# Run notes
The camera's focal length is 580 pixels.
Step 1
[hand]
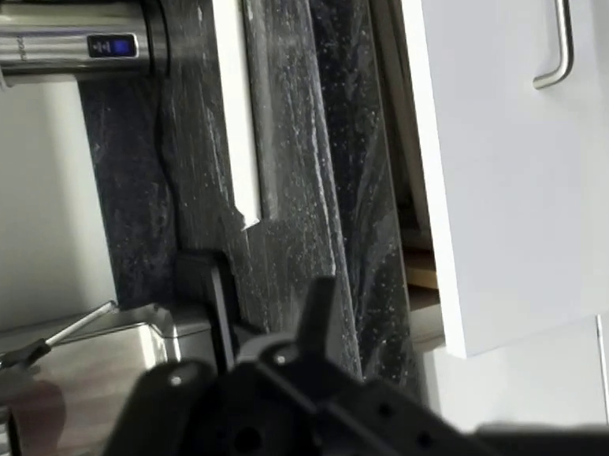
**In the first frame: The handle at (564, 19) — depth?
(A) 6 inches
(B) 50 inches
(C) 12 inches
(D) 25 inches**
(C)

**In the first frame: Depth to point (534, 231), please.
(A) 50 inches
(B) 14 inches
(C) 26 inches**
(B)

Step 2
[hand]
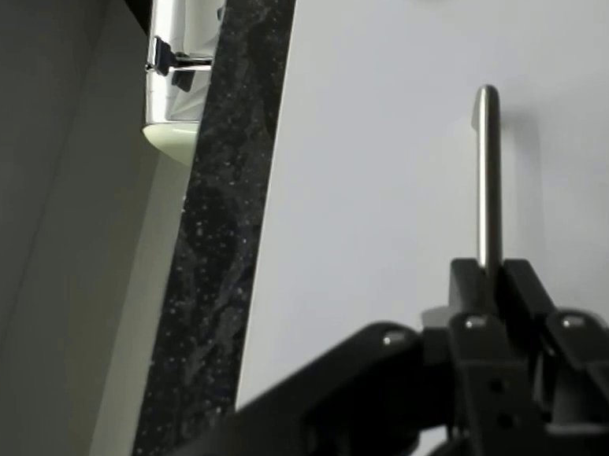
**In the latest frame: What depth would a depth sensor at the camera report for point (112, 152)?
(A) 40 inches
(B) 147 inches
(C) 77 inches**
(A)

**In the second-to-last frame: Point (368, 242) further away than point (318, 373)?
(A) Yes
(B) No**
(A)

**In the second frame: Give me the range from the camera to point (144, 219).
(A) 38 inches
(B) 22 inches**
(A)

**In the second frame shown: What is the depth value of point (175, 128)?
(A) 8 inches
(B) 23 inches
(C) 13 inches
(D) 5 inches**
(B)

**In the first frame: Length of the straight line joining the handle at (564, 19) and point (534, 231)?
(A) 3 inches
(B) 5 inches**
(B)

